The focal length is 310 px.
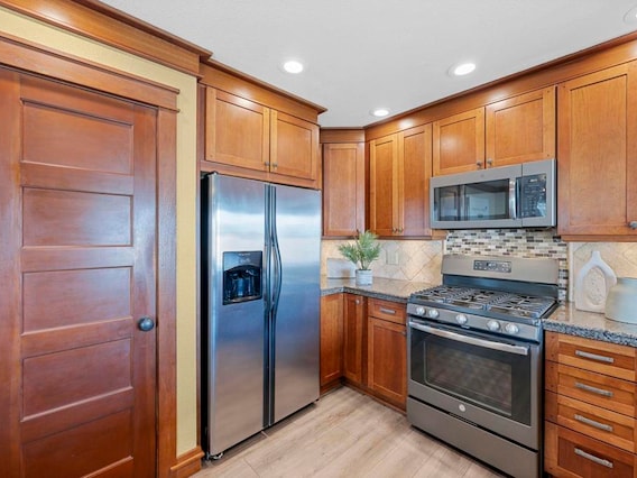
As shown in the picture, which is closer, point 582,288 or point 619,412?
point 619,412

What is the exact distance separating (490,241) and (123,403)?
2.74 m

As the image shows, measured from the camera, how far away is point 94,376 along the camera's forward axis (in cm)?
153

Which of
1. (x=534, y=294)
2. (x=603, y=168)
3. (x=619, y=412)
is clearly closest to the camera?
(x=619, y=412)

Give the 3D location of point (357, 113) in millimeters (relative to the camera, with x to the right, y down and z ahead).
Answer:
(348, -1133, 2818)

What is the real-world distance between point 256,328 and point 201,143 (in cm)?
126

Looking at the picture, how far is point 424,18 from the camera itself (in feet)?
5.14

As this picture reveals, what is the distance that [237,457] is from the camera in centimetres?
199

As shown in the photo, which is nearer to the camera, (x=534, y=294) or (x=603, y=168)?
(x=603, y=168)

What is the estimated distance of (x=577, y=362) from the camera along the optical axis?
1.64 m

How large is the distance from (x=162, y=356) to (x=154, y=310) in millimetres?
264

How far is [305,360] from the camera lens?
2432 millimetres

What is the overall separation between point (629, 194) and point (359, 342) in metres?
2.06

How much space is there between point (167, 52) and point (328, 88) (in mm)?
1085

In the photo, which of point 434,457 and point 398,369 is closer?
point 434,457

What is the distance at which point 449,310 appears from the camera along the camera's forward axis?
2.06 metres

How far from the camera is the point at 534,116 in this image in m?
2.09

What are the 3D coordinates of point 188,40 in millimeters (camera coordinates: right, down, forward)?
(-731, -1115, 1737)

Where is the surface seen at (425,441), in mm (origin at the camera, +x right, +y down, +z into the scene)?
(742, 1406, 2166)

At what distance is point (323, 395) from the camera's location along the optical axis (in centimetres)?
277

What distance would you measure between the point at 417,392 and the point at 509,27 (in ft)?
7.57

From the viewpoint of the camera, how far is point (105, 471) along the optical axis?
1.56 meters

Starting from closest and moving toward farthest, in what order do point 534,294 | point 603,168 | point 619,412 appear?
point 619,412 < point 603,168 < point 534,294
